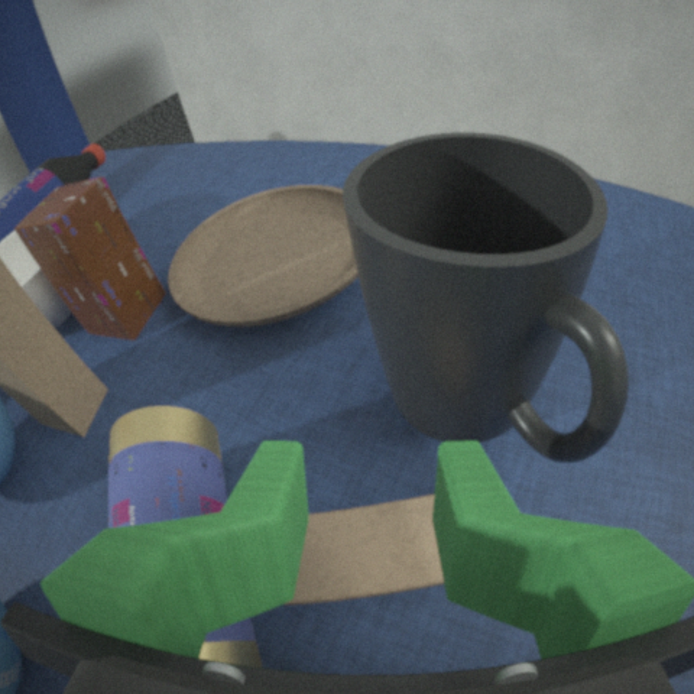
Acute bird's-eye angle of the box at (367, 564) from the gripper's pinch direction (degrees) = 8
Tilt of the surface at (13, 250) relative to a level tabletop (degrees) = 83
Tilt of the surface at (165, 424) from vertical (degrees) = 60
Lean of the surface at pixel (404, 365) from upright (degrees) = 4
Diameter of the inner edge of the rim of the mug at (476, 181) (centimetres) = 6.7
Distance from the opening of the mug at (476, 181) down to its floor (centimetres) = 9.5
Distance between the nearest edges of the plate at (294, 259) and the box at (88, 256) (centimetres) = 0.9
